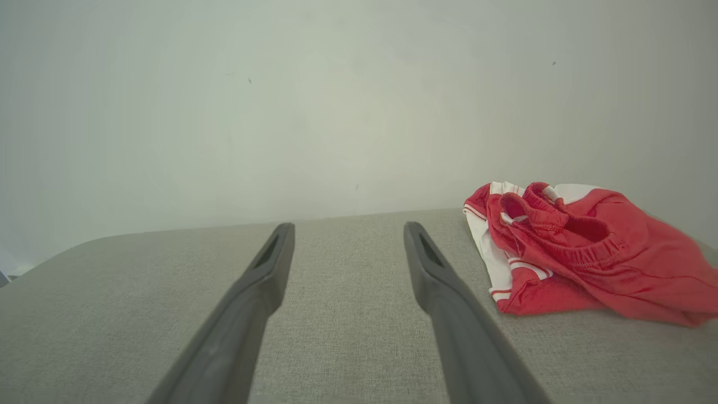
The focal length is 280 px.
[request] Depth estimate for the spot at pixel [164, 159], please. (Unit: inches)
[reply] Depth: 24.4 in.
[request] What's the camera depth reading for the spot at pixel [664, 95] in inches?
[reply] Somewhere near 18.4 in.
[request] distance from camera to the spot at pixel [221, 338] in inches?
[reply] It's roughly 2.4 in from the lens.
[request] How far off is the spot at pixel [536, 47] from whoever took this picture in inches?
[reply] 18.4 in or so.
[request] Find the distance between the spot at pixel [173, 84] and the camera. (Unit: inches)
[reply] The camera is 21.8 in from the spot at pixel [173, 84].
